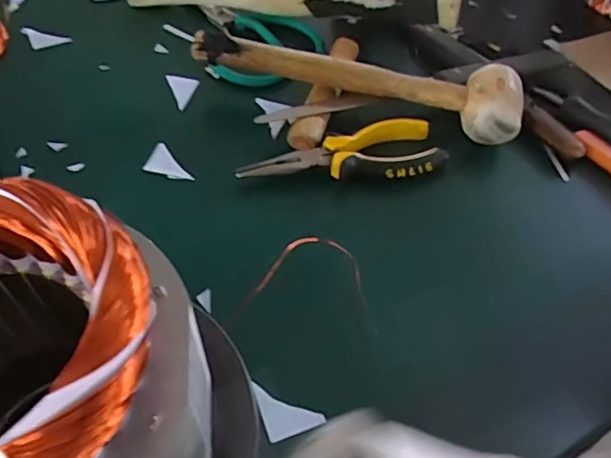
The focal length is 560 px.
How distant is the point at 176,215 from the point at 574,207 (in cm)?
29.8

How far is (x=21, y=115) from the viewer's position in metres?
0.469

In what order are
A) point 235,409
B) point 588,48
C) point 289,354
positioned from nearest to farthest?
1. point 235,409
2. point 289,354
3. point 588,48

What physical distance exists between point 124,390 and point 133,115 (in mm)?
338

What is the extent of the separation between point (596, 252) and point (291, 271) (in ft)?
0.697

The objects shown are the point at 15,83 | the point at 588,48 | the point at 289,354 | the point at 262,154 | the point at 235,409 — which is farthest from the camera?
the point at 588,48

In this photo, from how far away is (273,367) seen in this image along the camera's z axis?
388 mm

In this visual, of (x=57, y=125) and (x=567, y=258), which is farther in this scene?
(x=57, y=125)

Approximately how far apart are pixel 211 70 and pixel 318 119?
132 mm

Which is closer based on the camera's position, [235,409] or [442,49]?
[235,409]

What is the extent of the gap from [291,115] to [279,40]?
139 mm

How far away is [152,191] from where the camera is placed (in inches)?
16.46

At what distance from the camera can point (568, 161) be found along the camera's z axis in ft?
1.438

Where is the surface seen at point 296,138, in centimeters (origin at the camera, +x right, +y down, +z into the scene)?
(-0.7, -7.1, 43.6)

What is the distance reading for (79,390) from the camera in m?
0.164

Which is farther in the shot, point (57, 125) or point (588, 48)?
point (588, 48)

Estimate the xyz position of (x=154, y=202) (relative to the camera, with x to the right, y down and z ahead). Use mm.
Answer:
(-114, -20, 415)

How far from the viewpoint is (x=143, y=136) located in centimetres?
45.2

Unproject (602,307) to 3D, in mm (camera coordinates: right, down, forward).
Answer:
(196, 52, 370)

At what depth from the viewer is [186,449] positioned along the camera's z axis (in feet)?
0.708

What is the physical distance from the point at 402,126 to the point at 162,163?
18.9cm

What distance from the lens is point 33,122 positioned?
46.4 centimetres

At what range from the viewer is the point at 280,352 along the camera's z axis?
0.391 m
